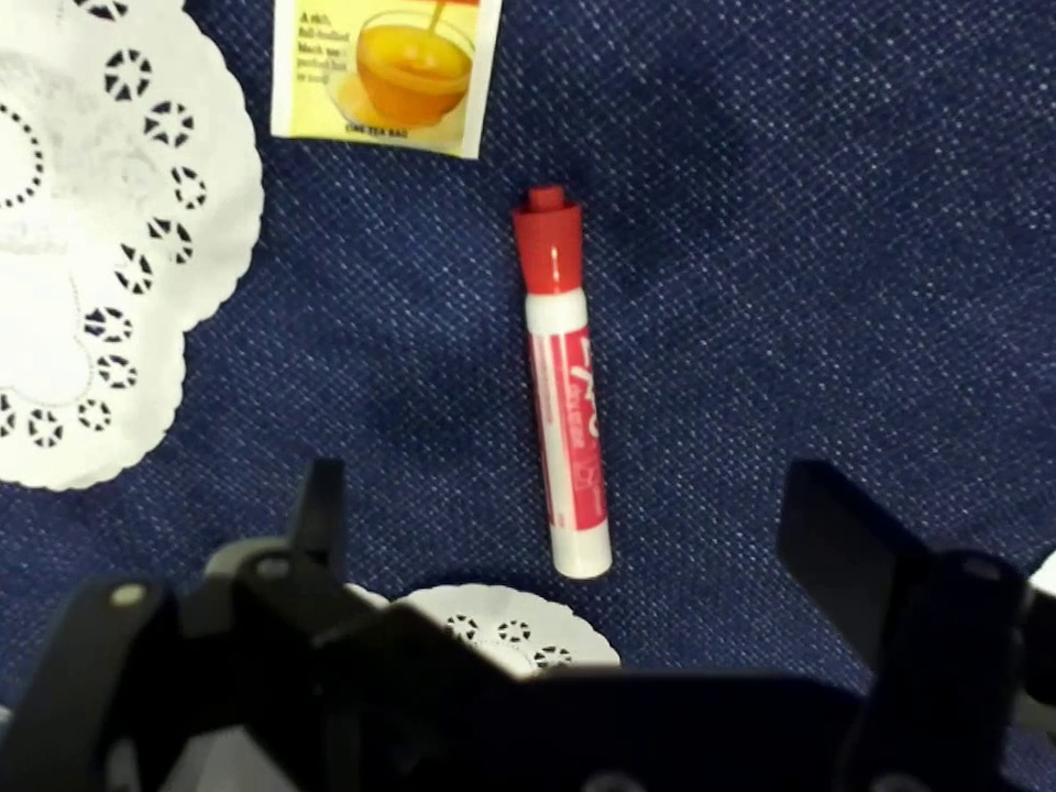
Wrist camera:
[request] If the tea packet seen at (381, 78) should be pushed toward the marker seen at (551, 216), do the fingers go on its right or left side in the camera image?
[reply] left
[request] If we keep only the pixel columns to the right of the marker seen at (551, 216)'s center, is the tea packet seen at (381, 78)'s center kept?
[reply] no
